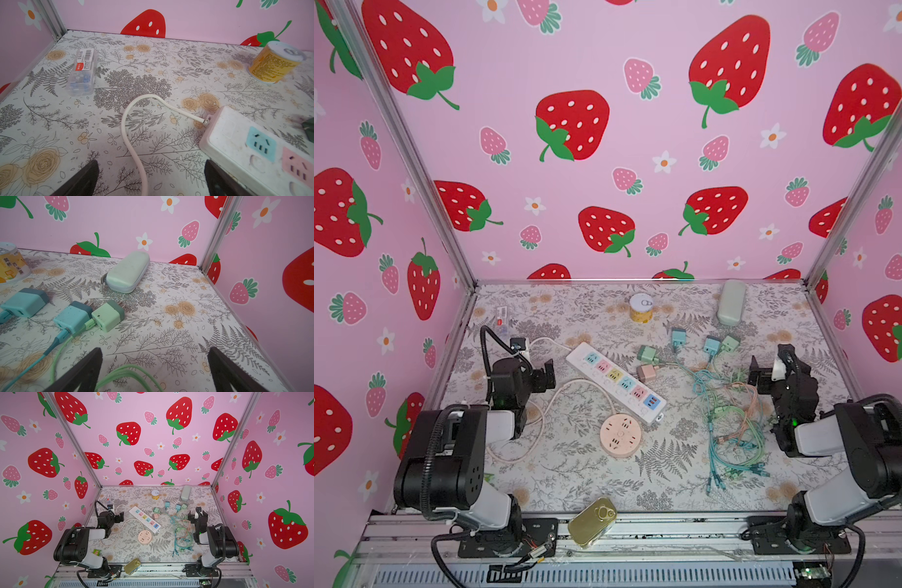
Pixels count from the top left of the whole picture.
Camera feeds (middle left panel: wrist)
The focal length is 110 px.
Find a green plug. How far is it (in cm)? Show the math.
Pixel: (108, 315)
Endpoints: (102, 305), (116, 324)
Size in pixels = sqrt((116 - 102)**2 + (324 - 305)**2) = 24 px
Actual size ~ 4.5 cm
Depth = focal length * actual size / size in pixels = 110 * 4.5 / 24 = 20.6 cm
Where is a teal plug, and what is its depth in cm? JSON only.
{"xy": [73, 316], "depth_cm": 18.4}
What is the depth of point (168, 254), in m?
0.466
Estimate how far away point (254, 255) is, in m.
0.296
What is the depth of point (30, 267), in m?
0.304
